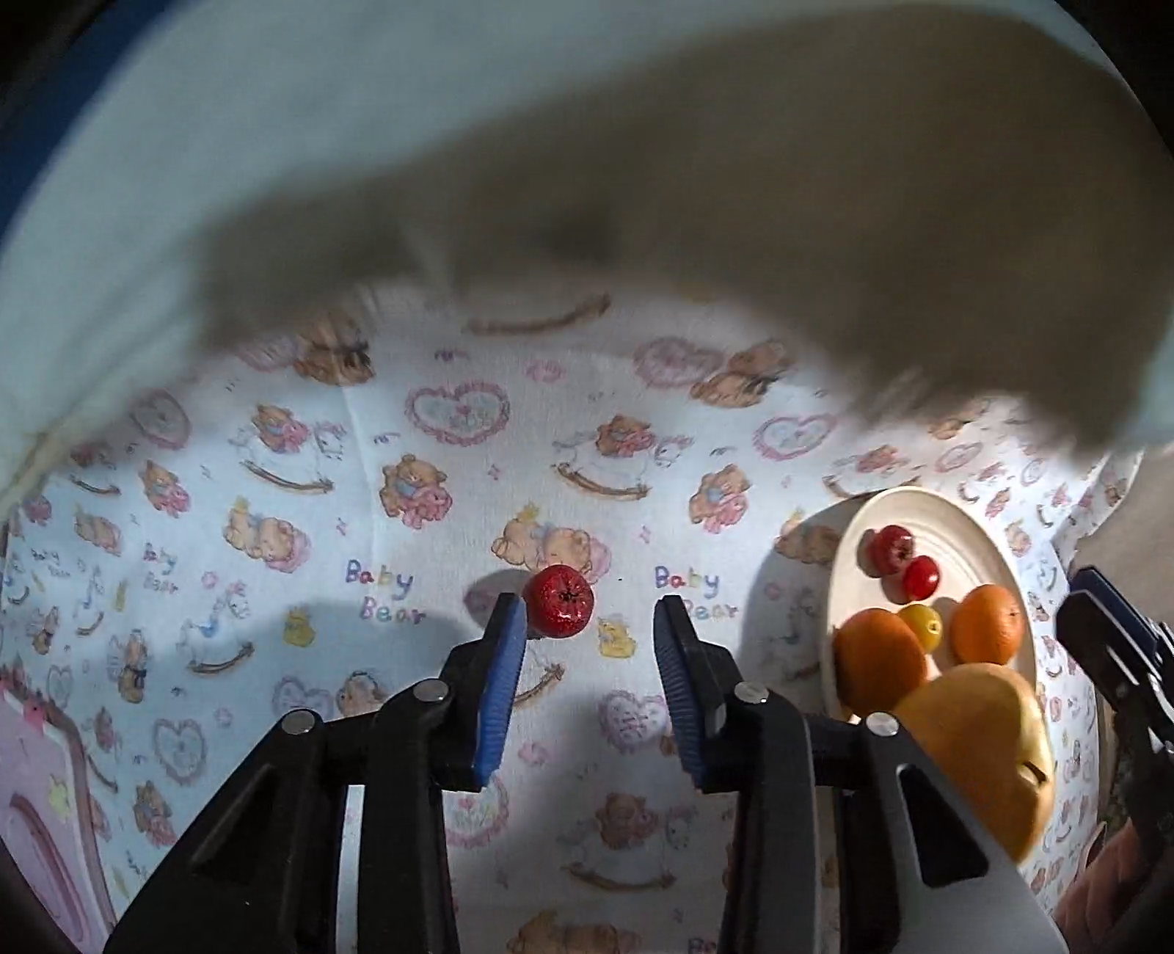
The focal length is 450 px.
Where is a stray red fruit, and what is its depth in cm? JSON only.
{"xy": [557, 599], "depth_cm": 15.6}
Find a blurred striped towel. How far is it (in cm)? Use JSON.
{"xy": [587, 169], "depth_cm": 8.4}
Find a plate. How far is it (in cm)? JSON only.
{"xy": [962, 529], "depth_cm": 20.8}
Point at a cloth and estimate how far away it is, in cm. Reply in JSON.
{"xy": [412, 456], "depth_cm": 16.1}
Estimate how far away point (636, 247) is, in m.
0.097
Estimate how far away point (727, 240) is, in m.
0.096
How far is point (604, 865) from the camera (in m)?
0.123
